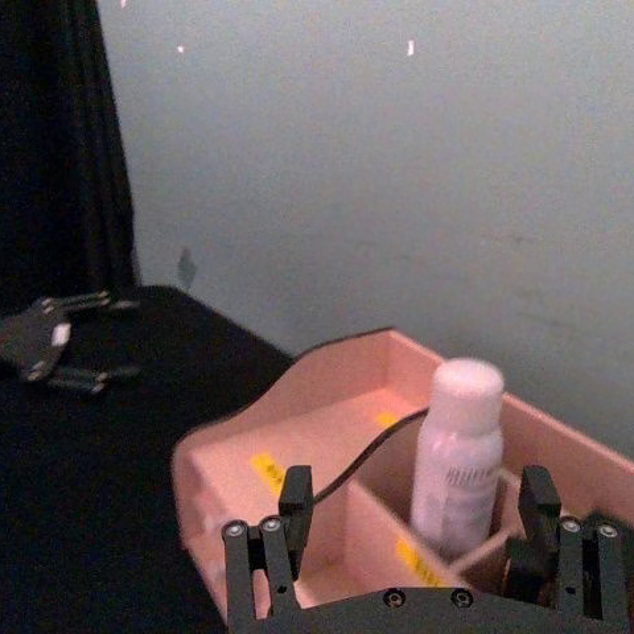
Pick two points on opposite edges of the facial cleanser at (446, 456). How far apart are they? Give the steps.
Physical size ≈ 4.3 cm
Edge pixels: (416, 453), (501, 464)
Size in the image = sqrt((501 - 416)^2 + (464 - 453)^2) = 86 px
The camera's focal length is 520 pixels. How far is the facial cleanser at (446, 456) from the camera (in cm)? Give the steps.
Depth = focal length * physical size / size in the image = 520 * 4.3 / 86 = 26.0 cm
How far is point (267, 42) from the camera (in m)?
0.58
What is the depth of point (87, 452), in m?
0.48
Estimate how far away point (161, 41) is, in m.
0.75
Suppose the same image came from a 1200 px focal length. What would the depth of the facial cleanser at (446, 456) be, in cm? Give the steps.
Depth = focal length * physical size / size in the image = 1200 * 4.3 / 86 = 60.0 cm
